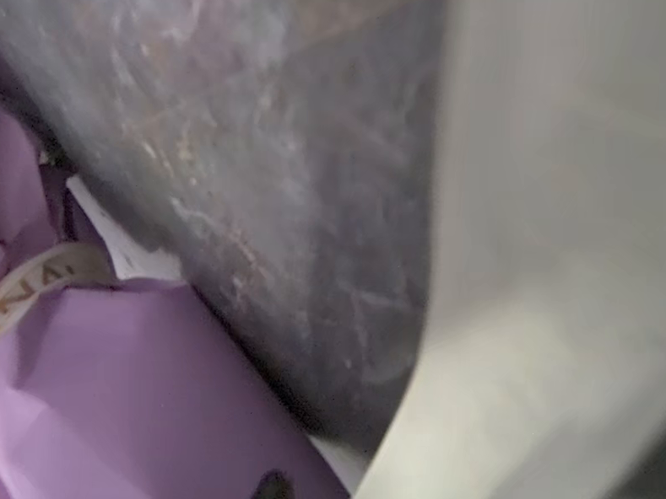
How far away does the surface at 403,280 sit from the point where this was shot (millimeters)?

73 millimetres.

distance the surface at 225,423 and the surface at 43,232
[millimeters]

72 millimetres.

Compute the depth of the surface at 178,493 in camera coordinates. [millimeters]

114 millimetres.

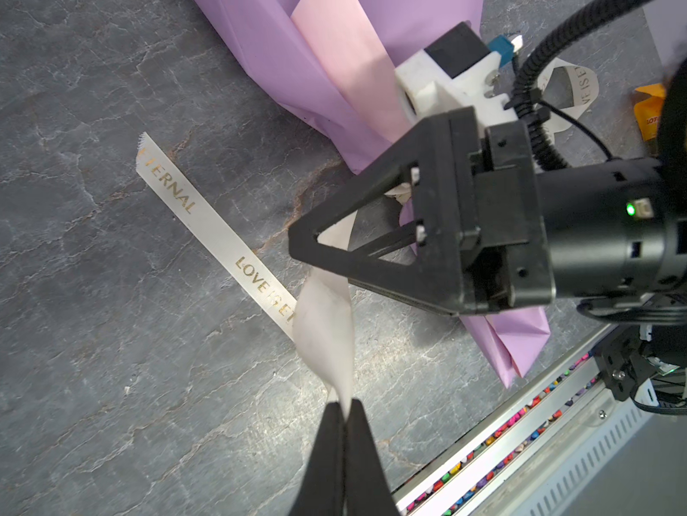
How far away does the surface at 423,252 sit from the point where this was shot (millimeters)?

101 millimetres.

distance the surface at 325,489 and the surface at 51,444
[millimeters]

266 millimetres.

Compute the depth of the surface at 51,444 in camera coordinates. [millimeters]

207 millimetres.

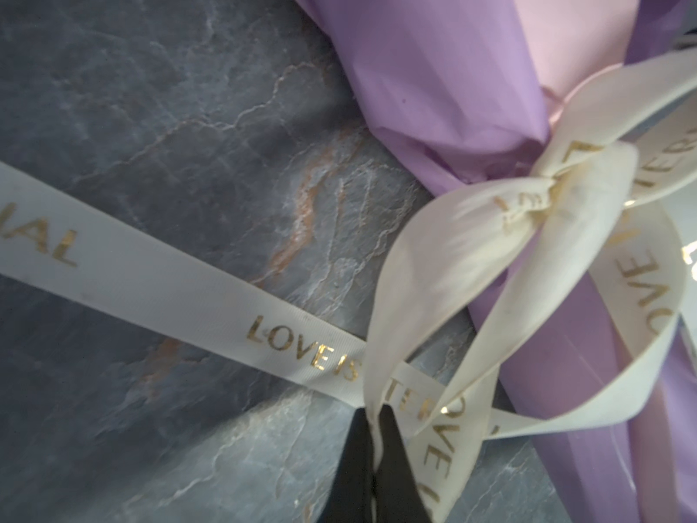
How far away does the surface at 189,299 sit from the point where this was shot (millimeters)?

105 millimetres.

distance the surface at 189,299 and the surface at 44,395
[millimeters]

45 millimetres.

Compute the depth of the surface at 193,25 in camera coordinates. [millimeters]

97 millimetres.

